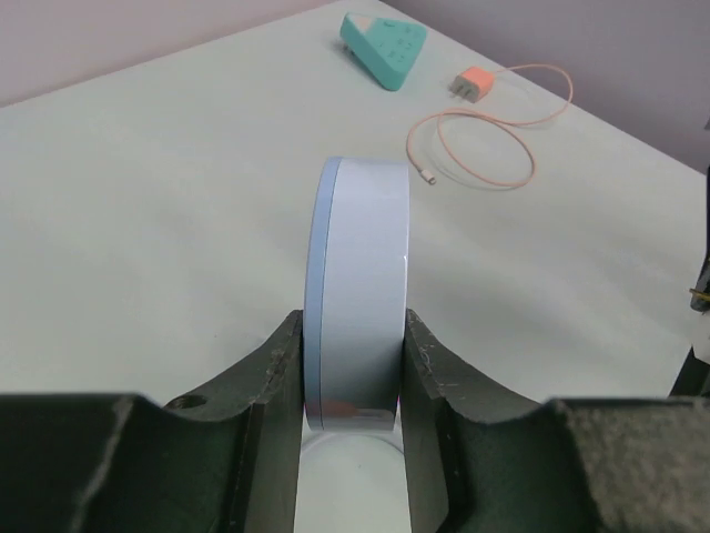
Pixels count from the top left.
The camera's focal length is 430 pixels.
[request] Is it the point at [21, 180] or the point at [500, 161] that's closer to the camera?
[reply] The point at [21, 180].
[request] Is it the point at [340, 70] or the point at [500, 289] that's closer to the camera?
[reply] The point at [500, 289].
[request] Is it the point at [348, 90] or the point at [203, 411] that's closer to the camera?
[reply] The point at [203, 411].
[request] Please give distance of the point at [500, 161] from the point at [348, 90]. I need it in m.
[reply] Approx. 0.226 metres.
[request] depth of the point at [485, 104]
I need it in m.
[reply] Approx. 0.617 metres.
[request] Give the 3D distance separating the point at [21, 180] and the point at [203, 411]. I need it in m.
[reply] Approx. 0.479 metres.
